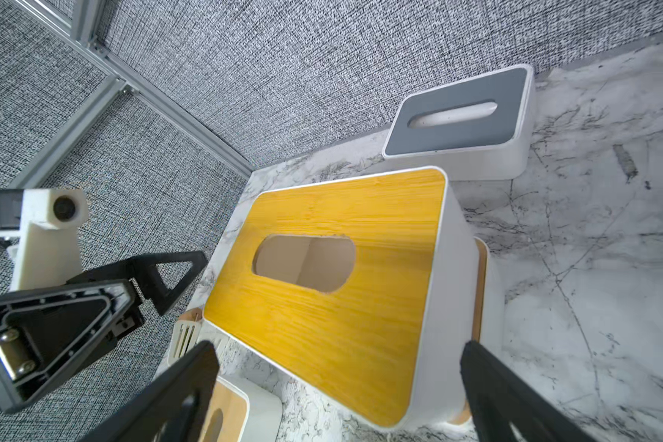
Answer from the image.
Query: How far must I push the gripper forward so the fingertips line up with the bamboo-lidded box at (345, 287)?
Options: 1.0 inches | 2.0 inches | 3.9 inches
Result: 2.0 inches
